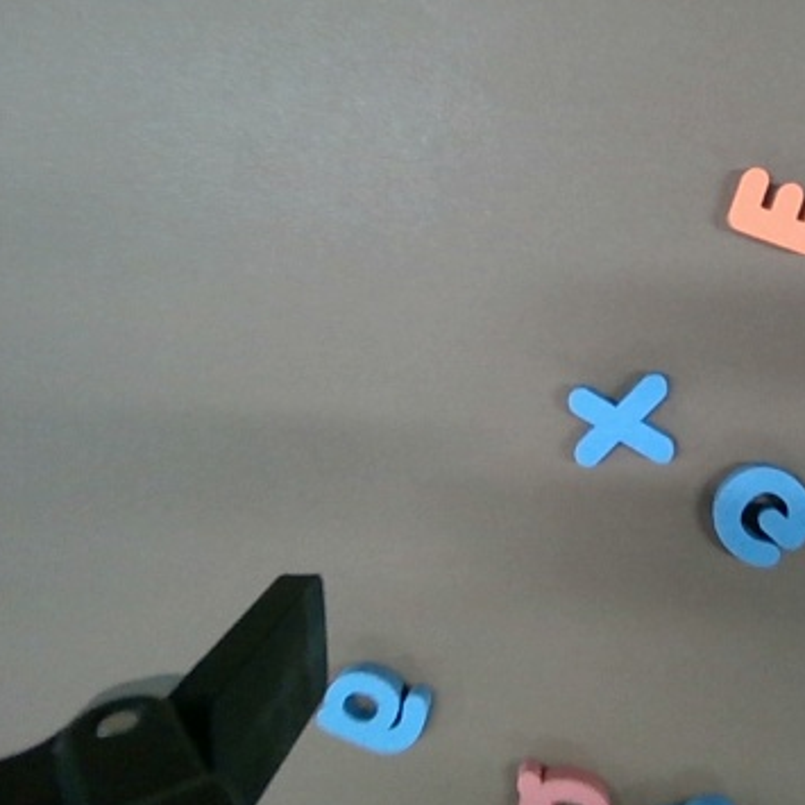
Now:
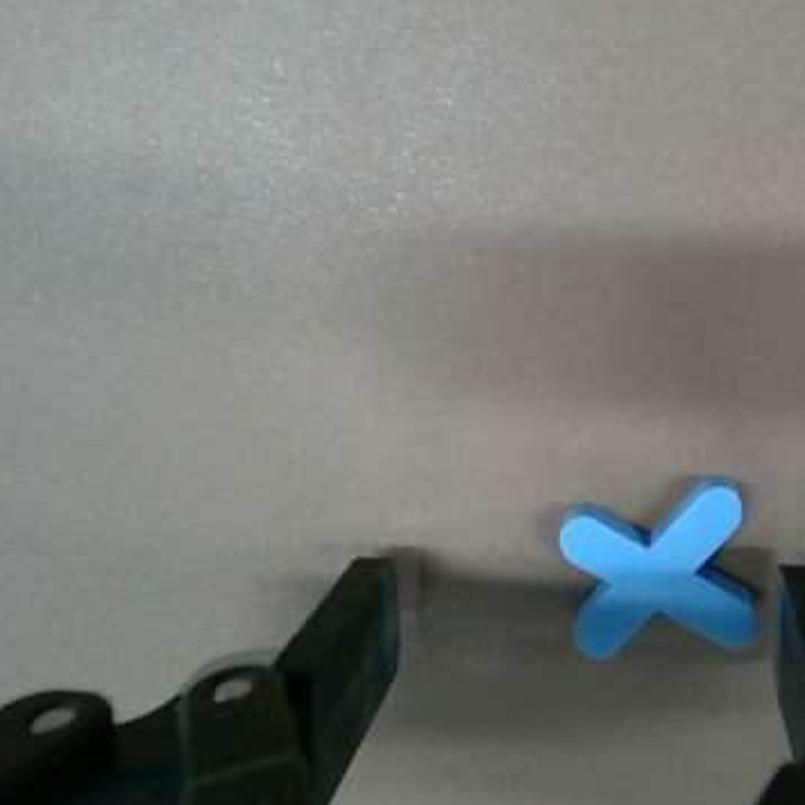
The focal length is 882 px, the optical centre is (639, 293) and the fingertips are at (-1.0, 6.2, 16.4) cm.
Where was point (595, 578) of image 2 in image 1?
[589, 423]
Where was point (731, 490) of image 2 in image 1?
[660, 377]
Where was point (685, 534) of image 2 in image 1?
[635, 400]
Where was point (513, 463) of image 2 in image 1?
[542, 363]
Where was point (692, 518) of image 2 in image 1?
[639, 391]
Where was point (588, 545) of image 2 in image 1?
[584, 405]
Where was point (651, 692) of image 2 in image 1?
[616, 488]
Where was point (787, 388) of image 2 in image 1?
[694, 324]
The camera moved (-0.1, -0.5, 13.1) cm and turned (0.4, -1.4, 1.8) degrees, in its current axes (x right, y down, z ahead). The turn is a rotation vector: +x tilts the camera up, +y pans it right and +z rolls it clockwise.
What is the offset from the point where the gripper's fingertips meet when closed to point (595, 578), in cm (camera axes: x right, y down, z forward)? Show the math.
Match in image 1: (589, 423)
Lens distortion: small
Without the rotation = (589, 423) rotated by (-0.4, 1.4, -1.8) degrees = (615, 430)
Shift in y = 430 − 578 = -148 px
Pixels from centre = 430 − 293 = 137 px
Depth = (focal length × move down − pixels from centre × move ahead) ÷ shift = (882 × (-0.5) − 137 × 13.1) ÷ (-148) = (-441 − 1794.7) ÷ (-148) = -2235.7 ÷ (-148) = 15.1 cm
Right of the camera = (x − centre x) × depth ÷ focal length = (595 − 639) × 15.1 ÷ 882 = -0.8 cm
Down from the camera = (y − centre y) × depth ÷ focal length = (578 − 293) × 15.1 ÷ 882 = 4.9 cm
From the fingertips = (right, down, depth) − fingertips = (-0.8, 4.9, 15.1) − (-1.0, 6.2, 16.4) = (0.2, -1.3, -1.3) cm
Would the fingertips close on that exact spot? maybe
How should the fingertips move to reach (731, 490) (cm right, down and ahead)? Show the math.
Match in image 1: (660, 377)
Lens distortion: small
Without the rotation = (660, 377) rotated by (-0.4, 1.4, -1.8) degrees = (684, 382)
Shift in y = 382 − 490 = -108 px
Pixels from centre = 382 − 293 = 89 px
Depth = (focal length × move down − pixels from centre × move ahead) ÷ shift = (882 × (-0.5) − 89 × 13.1) ÷ (-108) = (-441 − 1165.9) ÷ (-108) = -1606.9 ÷ (-108) = 14.9 cm
Right of the camera = (x − centre x) × depth ÷ focal length = (731 − 639) × 14.9 ÷ 882 = 1.6 cm
Down from the camera = (y − centre y) × depth ÷ focal length = (490 − 293) × 14.9 ÷ 882 = 3.3 cm
From the fingertips = (right, down, depth) − fingertips = (1.6, 3.3, 14.9) − (-1.0, 6.2, 16.4) = (2.6, -2.9, -1.5) cm
Would the fingertips close on that exact spot? no
